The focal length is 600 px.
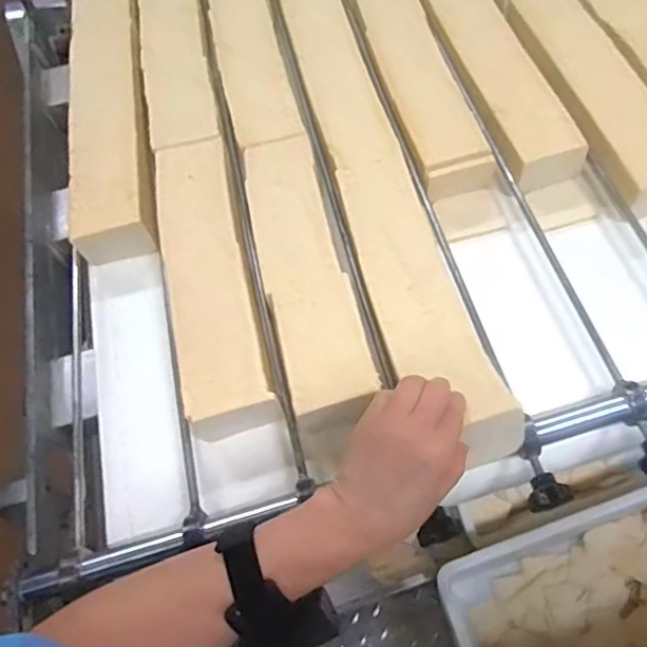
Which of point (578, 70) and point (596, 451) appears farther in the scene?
point (578, 70)

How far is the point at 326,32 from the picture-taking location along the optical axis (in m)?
0.770

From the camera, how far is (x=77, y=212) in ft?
2.210

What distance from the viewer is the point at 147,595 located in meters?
0.371

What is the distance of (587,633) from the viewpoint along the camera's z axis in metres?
1.006

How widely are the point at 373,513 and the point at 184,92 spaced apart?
0.571 meters

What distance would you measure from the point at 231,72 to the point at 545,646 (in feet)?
3.472

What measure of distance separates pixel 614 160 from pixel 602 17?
21.9cm

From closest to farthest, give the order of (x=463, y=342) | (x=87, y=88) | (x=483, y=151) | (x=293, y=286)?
1. (x=463, y=342)
2. (x=293, y=286)
3. (x=483, y=151)
4. (x=87, y=88)

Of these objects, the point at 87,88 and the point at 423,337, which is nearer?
the point at 423,337

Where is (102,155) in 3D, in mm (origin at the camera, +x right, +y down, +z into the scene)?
(-239, -183, 697)

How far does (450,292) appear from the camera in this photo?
549mm

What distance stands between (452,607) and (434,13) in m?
0.944

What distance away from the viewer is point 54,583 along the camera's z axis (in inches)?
19.18

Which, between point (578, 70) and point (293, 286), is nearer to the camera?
point (293, 286)

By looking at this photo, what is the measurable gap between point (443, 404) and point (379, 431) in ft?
0.172

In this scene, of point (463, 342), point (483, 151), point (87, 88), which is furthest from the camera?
point (87, 88)

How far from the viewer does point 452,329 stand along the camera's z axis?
0.526m

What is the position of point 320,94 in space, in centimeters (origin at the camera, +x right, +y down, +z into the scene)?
(-0.1, -26.6, 71.5)

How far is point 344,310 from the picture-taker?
0.558 meters

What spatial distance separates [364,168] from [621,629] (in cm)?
92.7

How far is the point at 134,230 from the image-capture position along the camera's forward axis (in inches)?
26.49

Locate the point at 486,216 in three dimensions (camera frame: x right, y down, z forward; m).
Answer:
(0.181, -0.118, 0.654)
